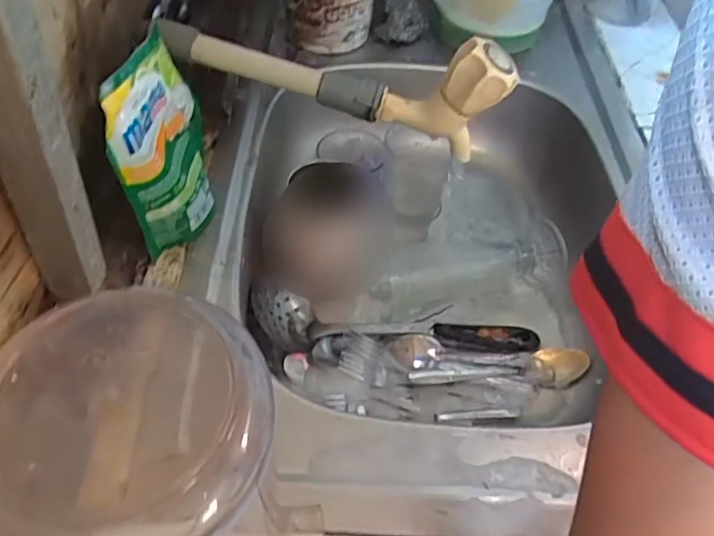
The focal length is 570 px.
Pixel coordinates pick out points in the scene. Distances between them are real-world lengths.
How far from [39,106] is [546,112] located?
658 millimetres

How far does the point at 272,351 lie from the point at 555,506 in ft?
0.94

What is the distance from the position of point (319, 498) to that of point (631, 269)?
10.07 inches

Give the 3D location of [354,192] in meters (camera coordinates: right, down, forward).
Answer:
(-0.004, -0.082, 0.624)

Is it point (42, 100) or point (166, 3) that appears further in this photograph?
point (166, 3)

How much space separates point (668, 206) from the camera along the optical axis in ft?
0.66

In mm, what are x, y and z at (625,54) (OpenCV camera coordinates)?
(348, -277, 762)

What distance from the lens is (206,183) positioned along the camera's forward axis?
0.51 meters

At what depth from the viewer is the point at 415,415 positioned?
0.55 meters

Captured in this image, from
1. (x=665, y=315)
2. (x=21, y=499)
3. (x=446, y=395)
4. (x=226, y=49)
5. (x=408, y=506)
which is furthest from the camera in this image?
(x=446, y=395)

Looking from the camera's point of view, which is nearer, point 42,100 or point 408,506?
point 42,100

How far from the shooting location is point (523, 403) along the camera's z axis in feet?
1.85

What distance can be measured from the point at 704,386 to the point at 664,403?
13 mm

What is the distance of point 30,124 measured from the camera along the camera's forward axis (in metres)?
0.28

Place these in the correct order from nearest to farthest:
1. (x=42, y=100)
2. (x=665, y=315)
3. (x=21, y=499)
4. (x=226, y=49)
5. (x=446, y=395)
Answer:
(x=21, y=499)
(x=665, y=315)
(x=42, y=100)
(x=226, y=49)
(x=446, y=395)

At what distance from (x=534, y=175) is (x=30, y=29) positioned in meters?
0.67

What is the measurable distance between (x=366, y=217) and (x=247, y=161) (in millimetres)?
149

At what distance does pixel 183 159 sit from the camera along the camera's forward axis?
1.652ft

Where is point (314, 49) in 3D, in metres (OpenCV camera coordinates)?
(-0.055, -0.277, 0.723)

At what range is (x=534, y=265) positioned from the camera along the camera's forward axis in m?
0.63

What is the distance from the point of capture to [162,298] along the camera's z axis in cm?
23.9

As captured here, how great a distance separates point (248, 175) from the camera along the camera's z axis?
1.893 feet

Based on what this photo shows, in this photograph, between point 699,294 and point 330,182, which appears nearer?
point 699,294
